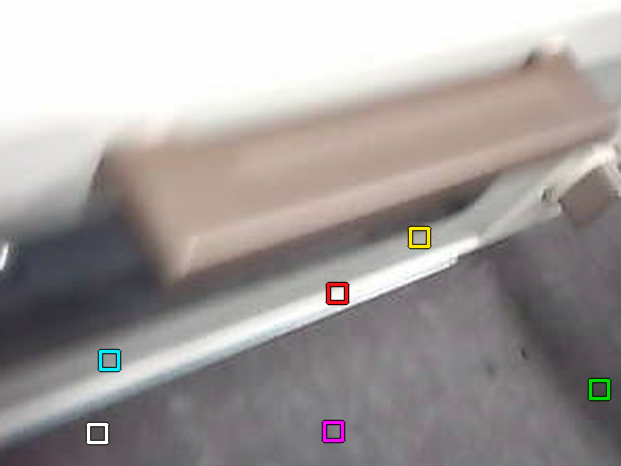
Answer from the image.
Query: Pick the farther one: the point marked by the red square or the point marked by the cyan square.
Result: the point marked by the red square
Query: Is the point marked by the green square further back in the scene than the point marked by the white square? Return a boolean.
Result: true
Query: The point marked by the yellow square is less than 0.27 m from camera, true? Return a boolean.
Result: false
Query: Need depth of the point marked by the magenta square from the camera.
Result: 0.388 m
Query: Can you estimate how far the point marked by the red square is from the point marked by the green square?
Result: 0.158 m
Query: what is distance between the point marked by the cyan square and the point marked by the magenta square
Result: 0.110 m
